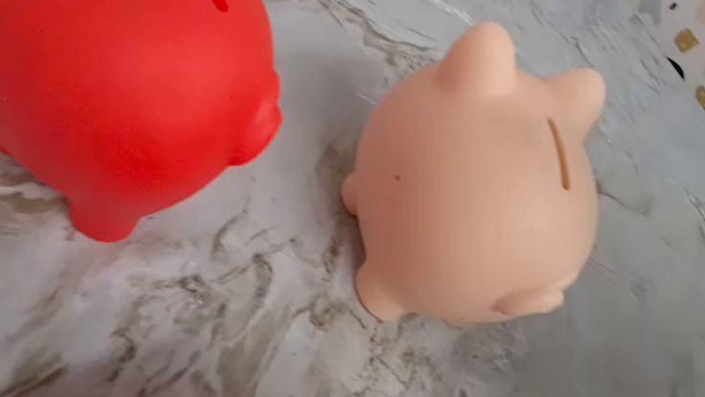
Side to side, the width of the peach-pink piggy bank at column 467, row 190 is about 9.9 centimeters.
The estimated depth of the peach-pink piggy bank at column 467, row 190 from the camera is 25.5 centimeters.
